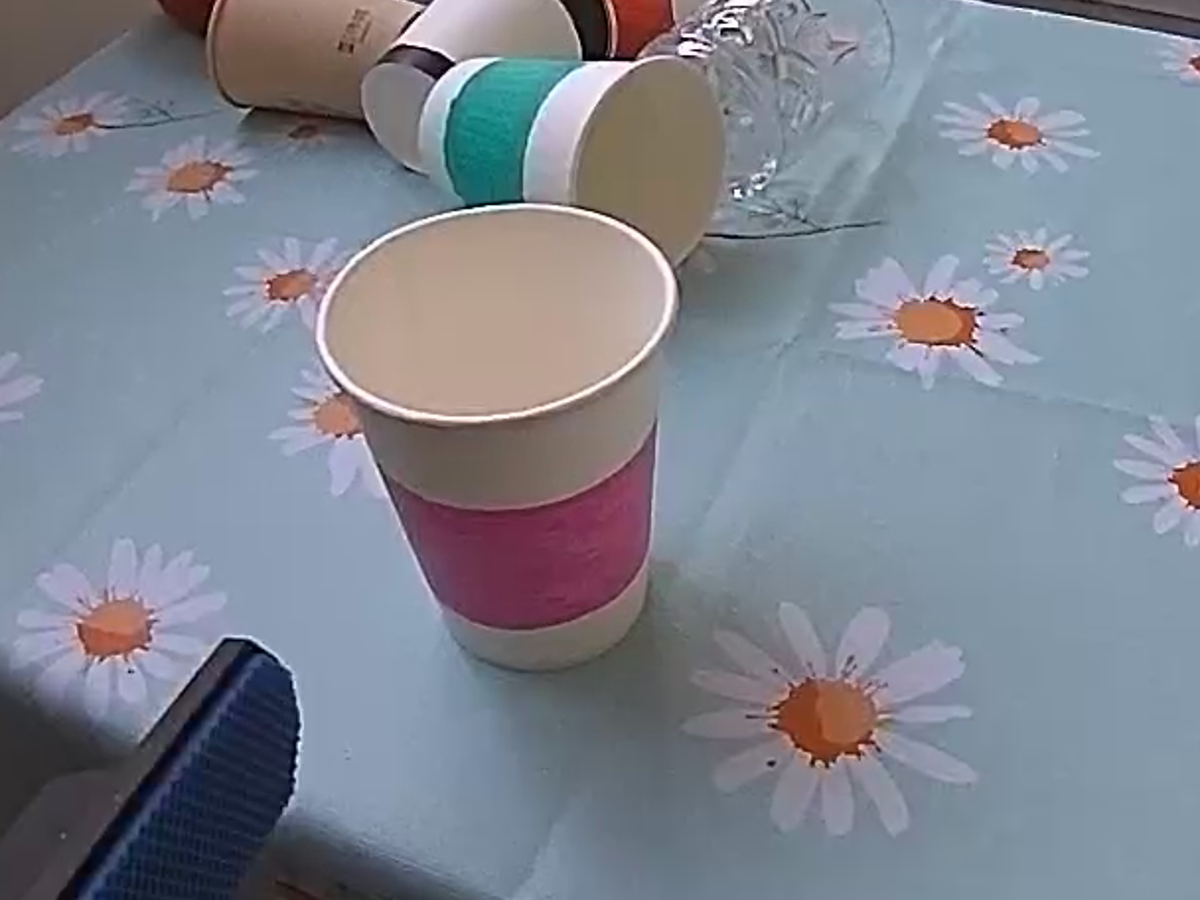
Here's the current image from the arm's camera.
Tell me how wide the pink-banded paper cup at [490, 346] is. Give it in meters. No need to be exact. about 0.06 m
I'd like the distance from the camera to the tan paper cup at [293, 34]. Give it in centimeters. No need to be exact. about 47 cm
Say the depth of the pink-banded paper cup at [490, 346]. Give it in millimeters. about 274 mm
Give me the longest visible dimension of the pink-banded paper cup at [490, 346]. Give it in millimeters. about 103 mm
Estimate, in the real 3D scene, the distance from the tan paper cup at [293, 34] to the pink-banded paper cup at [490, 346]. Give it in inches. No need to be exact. about 10 in
